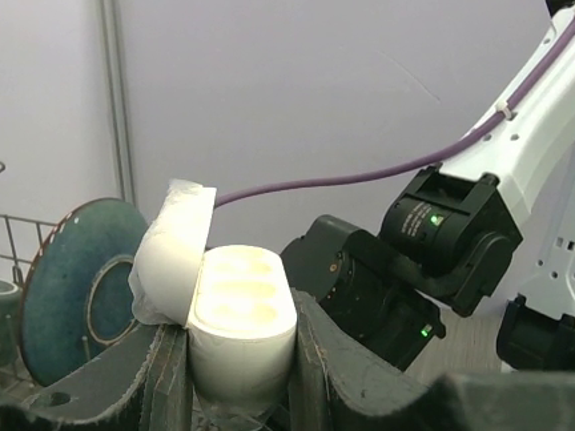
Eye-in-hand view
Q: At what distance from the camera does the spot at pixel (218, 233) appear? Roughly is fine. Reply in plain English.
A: About 38 in from the camera.
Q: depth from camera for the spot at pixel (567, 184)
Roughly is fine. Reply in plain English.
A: I'd say 18 in.
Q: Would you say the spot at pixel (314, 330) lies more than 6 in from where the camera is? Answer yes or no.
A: no
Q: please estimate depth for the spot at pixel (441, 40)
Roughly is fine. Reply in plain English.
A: 29 in, roughly.
